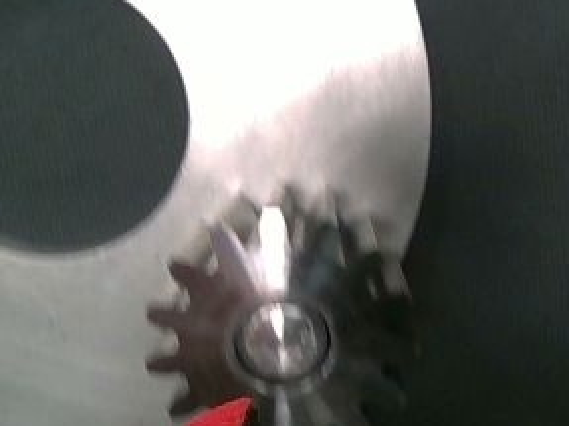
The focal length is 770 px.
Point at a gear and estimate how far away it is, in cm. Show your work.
Pixel: (294, 319)
Endpoints: (171, 261), (396, 383)
Apparent size = √((396 − 171)² + (383 − 261)²) = 256 px
True size ≈ 4.0 cm
Distance from the camera = focal length × true size ÷ apparent size = 770 × 4.0 ÷ 256 = 12.0 cm
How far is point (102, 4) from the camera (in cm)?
13.6
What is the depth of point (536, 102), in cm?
14.7
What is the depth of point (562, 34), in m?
0.14
